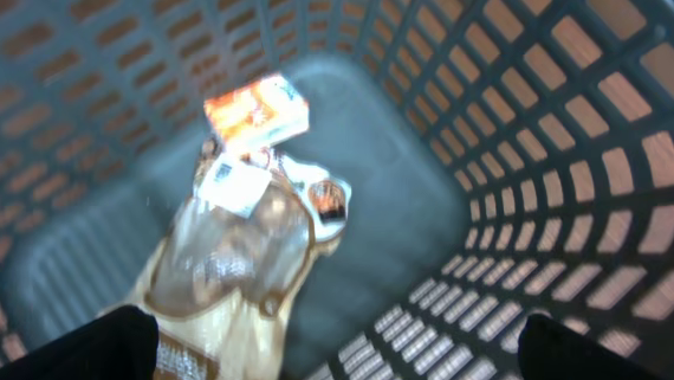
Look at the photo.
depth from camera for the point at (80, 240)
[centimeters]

32.2

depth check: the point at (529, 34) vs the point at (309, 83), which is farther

point at (309, 83)

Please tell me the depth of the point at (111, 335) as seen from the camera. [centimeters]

8.0

